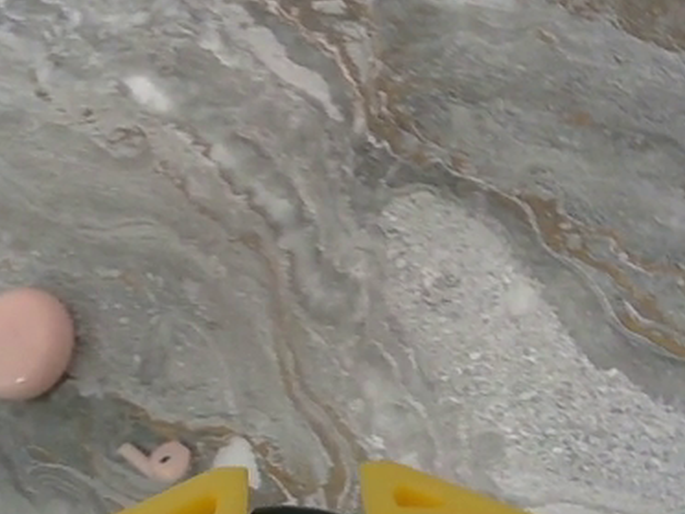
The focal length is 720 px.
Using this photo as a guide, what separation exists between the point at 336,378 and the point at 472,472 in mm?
61

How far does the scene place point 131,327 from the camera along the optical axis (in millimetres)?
314

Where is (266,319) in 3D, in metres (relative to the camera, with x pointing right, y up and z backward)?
(-0.032, -0.026, -0.298)

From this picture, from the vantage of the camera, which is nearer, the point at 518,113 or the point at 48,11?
the point at 518,113

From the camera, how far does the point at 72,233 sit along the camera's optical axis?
1.102 ft

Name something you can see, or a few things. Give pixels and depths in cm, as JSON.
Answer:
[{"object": "pale pink stemmed earbud", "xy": [159, 459], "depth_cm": 28.5}, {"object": "pink round disc", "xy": [24, 343], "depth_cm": 30.4}]

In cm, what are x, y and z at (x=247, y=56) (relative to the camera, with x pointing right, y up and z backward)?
(-4.5, 9.5, -33.3)

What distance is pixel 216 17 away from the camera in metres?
0.344

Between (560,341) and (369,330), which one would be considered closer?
(560,341)

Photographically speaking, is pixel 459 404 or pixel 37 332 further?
pixel 37 332

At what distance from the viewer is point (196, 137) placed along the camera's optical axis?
330mm

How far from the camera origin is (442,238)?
28.6cm

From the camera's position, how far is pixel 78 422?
0.310 m

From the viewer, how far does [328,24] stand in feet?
1.066

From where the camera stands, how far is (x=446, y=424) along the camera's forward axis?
0.268 metres

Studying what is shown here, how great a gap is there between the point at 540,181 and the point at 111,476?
21.2 cm

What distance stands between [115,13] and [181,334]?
0.176 m

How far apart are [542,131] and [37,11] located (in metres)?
0.276
